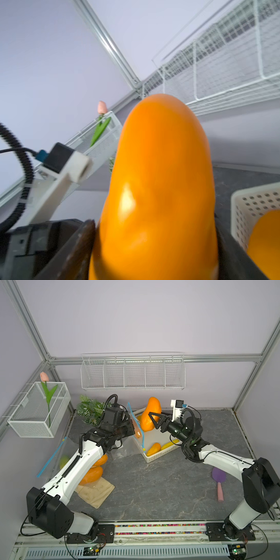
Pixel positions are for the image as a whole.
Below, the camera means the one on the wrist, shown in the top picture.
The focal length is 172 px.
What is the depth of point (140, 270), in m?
0.06
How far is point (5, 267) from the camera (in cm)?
12.5
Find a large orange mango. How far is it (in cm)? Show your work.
Location: (162, 186)
Endpoints: (109, 192), (214, 192)
Apparent size = 214 - 109 = 105 px
True size ≈ 4.7 cm
Depth = focal length × true size / apparent size = 172 × 4.7 / 105 = 7.7 cm
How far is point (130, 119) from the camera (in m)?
0.09
